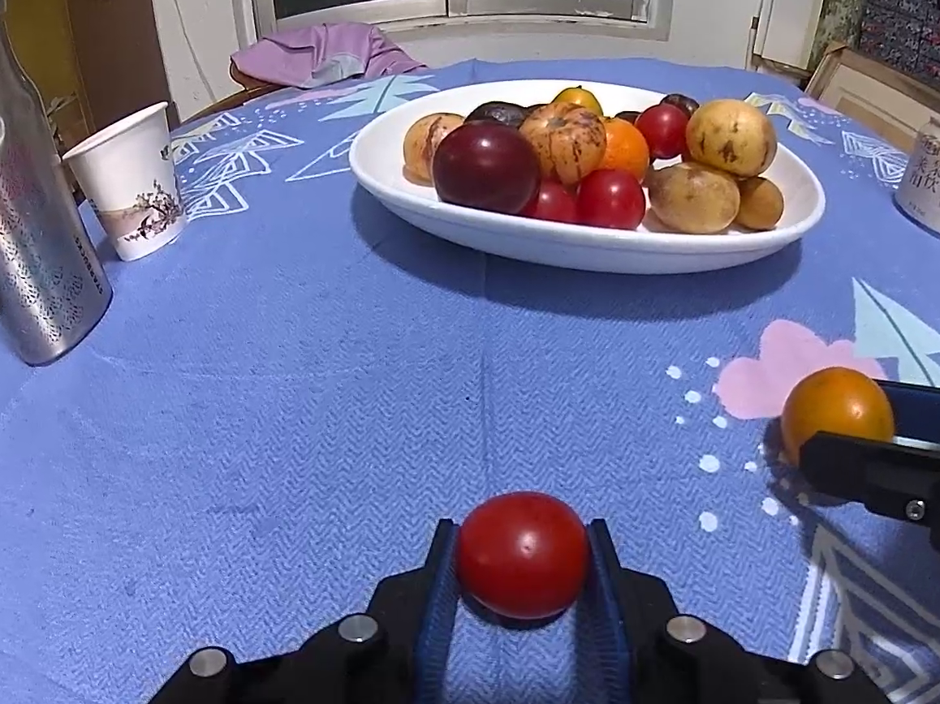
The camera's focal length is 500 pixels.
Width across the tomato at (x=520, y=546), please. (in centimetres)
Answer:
3.1 cm
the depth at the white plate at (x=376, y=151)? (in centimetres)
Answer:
24.0 cm
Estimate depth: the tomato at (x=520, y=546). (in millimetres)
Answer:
105 mm
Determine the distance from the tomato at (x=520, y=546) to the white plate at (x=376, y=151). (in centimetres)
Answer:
23.4 cm
